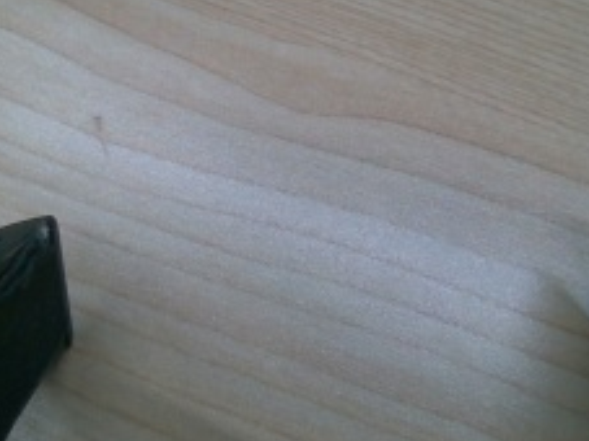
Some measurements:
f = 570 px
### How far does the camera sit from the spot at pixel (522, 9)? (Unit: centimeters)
13.4 cm

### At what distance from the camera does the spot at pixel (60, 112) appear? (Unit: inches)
4.7 in

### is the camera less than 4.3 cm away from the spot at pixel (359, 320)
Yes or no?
no

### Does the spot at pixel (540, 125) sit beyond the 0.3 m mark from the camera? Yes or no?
no

